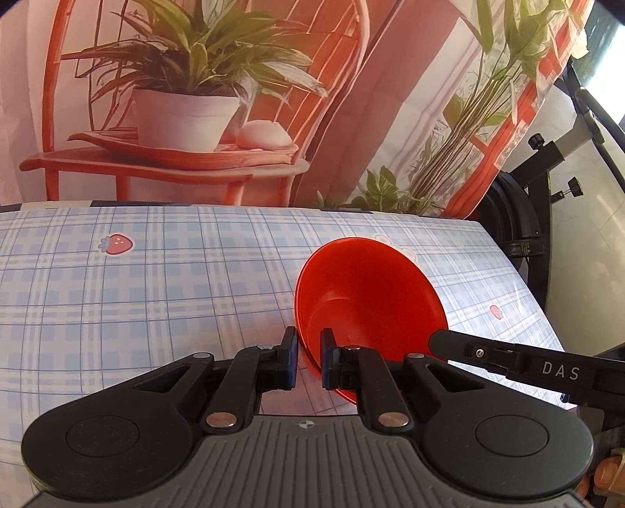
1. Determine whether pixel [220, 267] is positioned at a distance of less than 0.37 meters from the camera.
yep
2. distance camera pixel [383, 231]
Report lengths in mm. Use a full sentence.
From the viewpoint of this photo, pixel [383, 231] is 358 millimeters away.
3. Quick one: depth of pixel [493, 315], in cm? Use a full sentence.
The camera is separated from pixel [493, 315] by 33.2 centimeters.
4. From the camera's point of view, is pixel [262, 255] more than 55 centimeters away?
nope
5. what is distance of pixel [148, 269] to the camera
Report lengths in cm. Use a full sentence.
Along the camera's viewing axis, pixel [148, 269] is 20.6 centimeters out.
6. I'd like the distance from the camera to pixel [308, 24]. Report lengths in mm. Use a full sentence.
From where the picture was taken, pixel [308, 24] is about 263 millimeters away.
